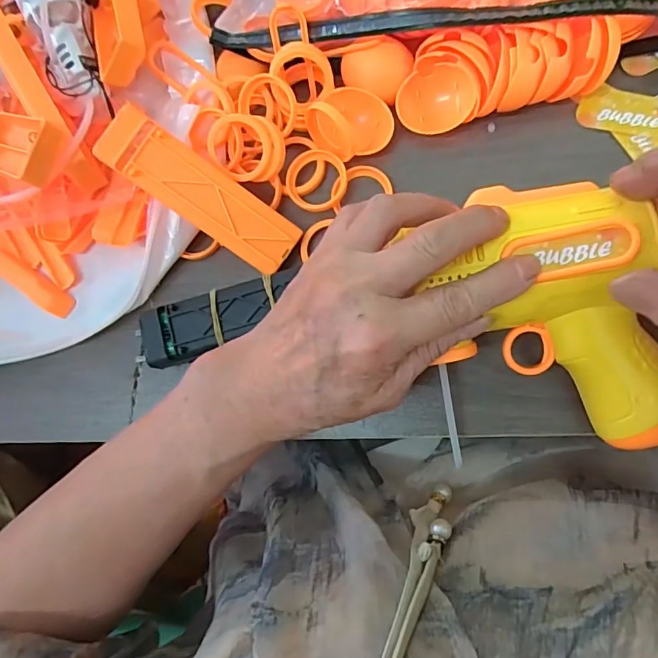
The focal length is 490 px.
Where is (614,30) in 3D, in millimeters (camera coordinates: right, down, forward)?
(143, -149, 234)

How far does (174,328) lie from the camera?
271 mm

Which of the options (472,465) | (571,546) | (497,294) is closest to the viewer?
(497,294)

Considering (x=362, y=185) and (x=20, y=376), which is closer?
(x=362, y=185)

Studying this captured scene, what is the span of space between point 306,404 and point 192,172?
0.465ft

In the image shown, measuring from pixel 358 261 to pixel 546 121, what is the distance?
0.158 metres

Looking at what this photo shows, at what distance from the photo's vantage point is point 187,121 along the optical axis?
280 mm

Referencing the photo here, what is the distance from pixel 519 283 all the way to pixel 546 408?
0.298ft

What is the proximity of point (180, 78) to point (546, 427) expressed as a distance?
29.0 centimetres

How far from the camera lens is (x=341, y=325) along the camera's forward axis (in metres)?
0.188

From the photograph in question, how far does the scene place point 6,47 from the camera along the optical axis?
283mm

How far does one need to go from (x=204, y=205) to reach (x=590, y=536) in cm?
25.0

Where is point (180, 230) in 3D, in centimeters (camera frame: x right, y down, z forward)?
(-8.4, -5.6, 28.4)

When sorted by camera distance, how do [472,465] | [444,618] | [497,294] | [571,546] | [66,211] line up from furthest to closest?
[66,211]
[472,465]
[571,546]
[497,294]
[444,618]

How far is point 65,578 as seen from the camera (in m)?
0.233

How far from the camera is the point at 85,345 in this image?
0.306 metres

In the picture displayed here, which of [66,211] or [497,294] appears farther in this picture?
[66,211]

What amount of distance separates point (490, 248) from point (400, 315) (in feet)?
0.183

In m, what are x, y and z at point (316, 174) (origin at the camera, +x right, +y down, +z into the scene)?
(-0.007, -0.090, 0.286)

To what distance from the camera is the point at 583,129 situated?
26.3 centimetres

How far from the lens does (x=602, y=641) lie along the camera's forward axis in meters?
0.150

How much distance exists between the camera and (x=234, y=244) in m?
0.270
